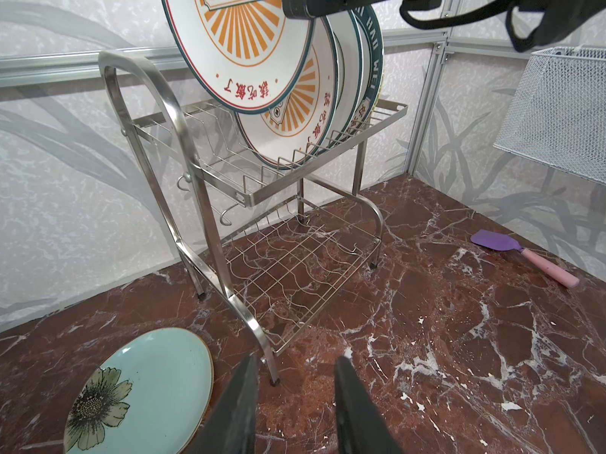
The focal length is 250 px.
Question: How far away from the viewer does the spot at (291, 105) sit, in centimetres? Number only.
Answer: 34.6

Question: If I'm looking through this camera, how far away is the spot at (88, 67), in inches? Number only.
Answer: 14.8

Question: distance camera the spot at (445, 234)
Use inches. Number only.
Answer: 26.4

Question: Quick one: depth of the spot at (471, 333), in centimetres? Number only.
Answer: 47.1

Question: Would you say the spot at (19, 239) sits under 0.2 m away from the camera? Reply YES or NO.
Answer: NO

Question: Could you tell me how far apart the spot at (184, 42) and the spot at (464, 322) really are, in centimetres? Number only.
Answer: 60.2

